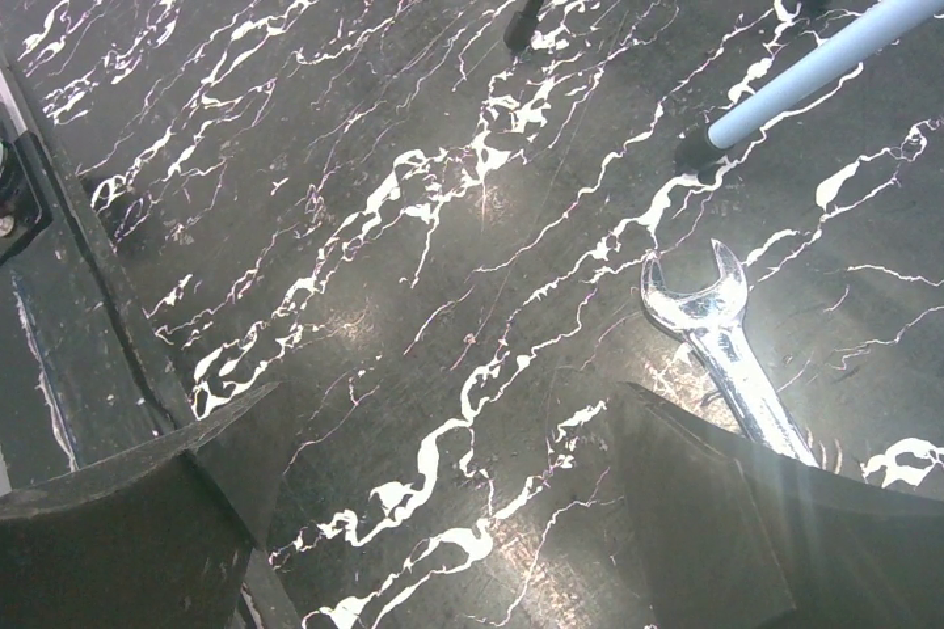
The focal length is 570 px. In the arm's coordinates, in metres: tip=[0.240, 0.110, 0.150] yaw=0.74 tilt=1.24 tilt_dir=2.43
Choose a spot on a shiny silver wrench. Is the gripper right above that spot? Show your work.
Shiny silver wrench: at (721, 341)
Spot straight below the gripper: (548, 451)
Error right in the image ≈ 0.083 m
Error up in the image ≈ 0.043 m
Image right, in the arm's axes = (cos(yaw), sin(yaw)) = (cos(0.74), sin(0.74)) = (0.738, 0.674)
Image up, in the arm's axes = (-sin(yaw), cos(yaw)) = (-0.674, 0.738)
Move = error right * image right + error up * image up = 0.083 * (0.738, 0.674) + 0.043 * (-0.674, 0.738) = (0.032, 0.088) m
Target = tip + move = (0.240, 0.110) + (0.032, 0.088) = (0.272, 0.198) m
Length of the move = sqrt(0.032^2 + 0.088^2) = 0.094 m
Lined up (within 0.02 m)? 0.094 >= 0.02, so no
